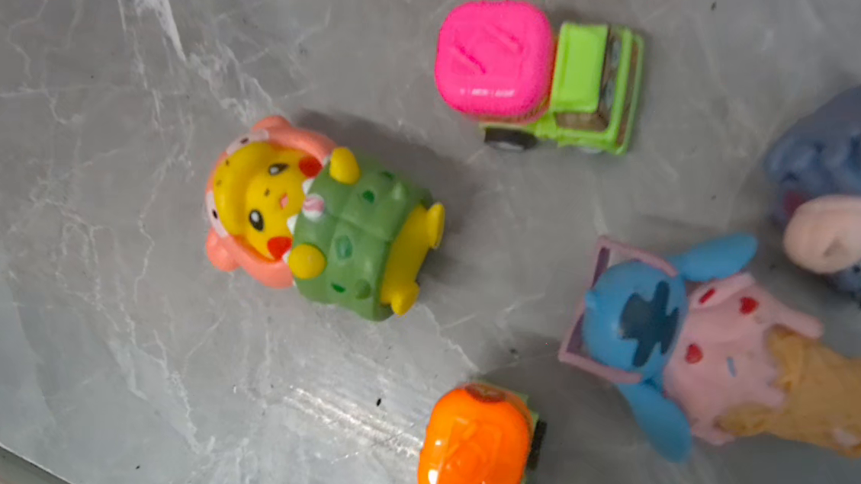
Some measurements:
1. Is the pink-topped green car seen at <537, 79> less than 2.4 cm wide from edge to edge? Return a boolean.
false
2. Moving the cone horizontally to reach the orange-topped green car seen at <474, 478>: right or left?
left
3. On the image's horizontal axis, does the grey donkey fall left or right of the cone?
right
